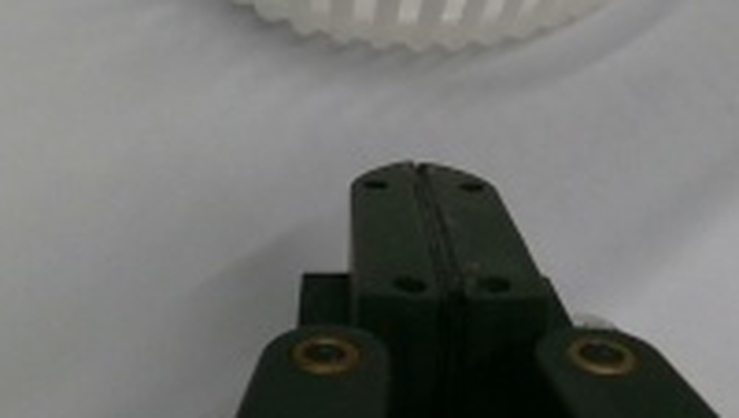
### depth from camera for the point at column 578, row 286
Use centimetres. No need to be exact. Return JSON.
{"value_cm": 13}

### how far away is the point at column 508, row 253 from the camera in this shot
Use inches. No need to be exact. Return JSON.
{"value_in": 3}

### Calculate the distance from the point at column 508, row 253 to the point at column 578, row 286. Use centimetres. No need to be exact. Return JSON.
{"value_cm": 5}

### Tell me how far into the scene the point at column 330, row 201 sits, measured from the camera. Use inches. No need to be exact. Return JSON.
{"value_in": 5}

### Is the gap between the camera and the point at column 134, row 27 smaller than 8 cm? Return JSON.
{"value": false}

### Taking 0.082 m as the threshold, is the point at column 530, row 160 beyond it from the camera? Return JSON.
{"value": true}

